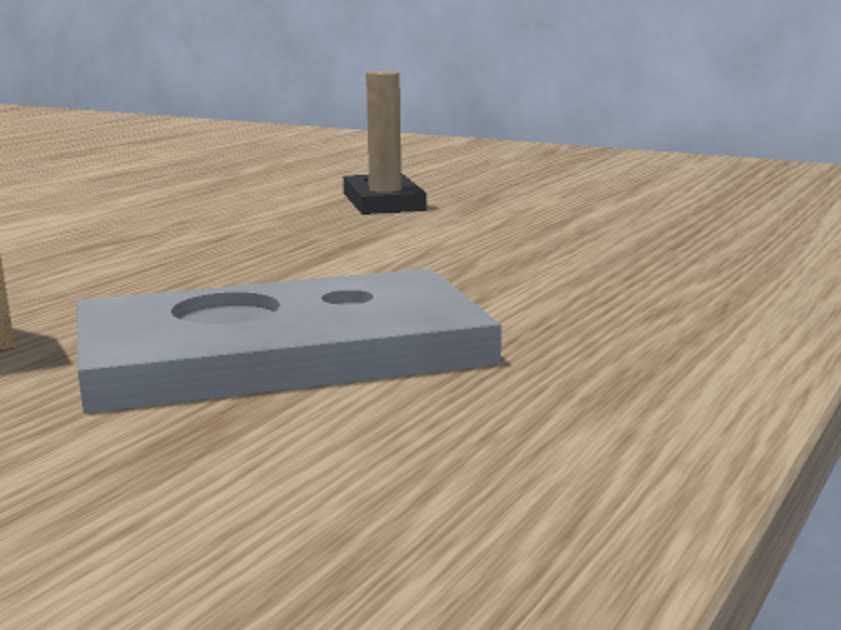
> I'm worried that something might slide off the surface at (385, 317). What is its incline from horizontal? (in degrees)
0°
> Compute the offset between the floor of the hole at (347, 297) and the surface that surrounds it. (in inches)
0.2 in
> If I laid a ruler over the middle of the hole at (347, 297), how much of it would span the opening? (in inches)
0.8 in
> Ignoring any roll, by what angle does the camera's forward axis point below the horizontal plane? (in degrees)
18°
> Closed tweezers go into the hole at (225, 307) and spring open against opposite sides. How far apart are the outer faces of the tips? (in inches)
1.5 in
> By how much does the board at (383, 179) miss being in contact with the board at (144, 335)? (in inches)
6.8 in
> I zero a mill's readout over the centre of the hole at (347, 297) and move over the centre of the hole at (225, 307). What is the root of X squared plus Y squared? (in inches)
1.7 in
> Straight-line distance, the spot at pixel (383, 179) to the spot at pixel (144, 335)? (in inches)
10.7 in
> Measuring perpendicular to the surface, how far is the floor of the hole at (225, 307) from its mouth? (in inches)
0.2 in
